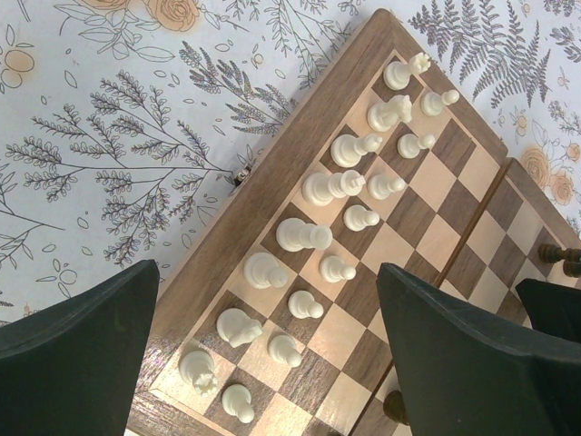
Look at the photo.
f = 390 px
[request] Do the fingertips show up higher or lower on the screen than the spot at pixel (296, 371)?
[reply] higher
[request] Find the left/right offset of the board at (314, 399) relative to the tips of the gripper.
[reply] 2.6cm right
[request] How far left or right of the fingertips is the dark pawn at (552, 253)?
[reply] 21.6cm right
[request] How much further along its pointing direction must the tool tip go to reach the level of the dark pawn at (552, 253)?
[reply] 9.2cm
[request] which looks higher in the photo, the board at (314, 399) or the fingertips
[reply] the fingertips
